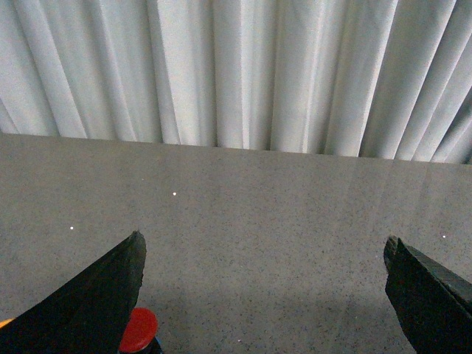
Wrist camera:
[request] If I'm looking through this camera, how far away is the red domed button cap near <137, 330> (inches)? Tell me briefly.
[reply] Roughly 9.0 in.
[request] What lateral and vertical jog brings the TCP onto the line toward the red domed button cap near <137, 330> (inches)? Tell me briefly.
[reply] 3.4 in to the left and 5.8 in down.
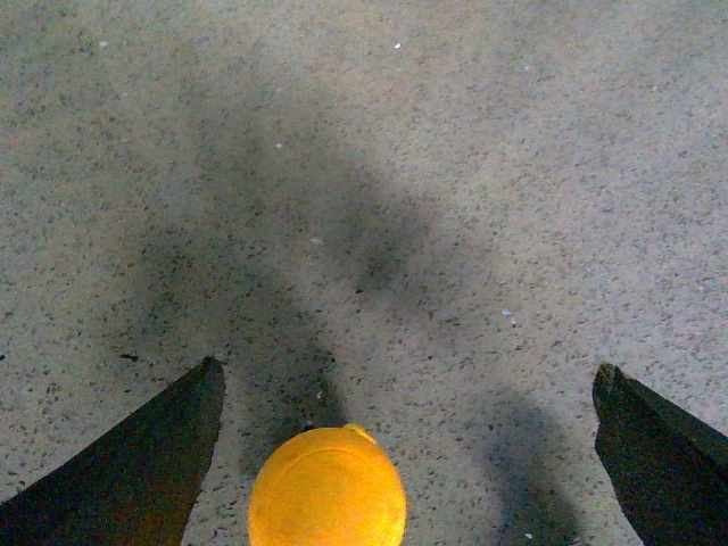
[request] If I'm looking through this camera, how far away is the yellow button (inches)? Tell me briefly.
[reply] Roughly 3.9 in.
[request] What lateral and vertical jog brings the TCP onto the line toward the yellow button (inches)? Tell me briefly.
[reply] 0.7 in to the left and 0.8 in down.
